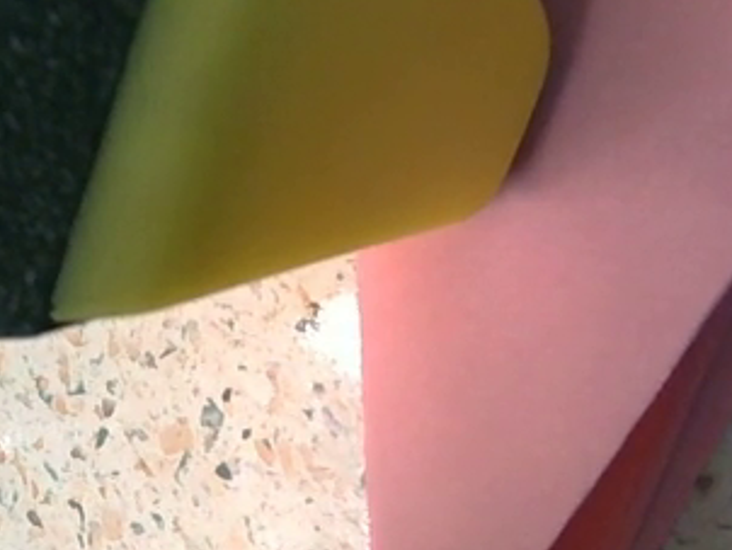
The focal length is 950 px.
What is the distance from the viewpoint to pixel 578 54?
73 millimetres

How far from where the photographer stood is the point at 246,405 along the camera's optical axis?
102 millimetres

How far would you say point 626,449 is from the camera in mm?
77

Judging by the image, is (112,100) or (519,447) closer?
(112,100)

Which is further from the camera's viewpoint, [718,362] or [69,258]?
[718,362]

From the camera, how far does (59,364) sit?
0.12 m

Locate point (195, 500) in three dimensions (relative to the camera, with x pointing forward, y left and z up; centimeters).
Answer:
(10.8, 2.0, -2.6)

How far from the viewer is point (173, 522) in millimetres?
109

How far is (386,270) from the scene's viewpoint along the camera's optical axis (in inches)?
3.32

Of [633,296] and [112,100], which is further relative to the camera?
[633,296]

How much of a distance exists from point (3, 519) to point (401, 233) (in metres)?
0.09

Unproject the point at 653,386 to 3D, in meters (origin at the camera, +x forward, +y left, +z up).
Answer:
(0.072, -0.022, -0.009)

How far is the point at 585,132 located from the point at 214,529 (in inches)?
2.44

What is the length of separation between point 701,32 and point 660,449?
0.106 ft

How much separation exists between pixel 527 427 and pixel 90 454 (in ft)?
0.20

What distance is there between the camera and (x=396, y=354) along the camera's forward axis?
0.274 ft

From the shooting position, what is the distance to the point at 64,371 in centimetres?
11.7

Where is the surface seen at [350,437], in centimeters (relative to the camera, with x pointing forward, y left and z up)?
(9.5, 0.2, -1.7)

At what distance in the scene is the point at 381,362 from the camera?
0.279 ft
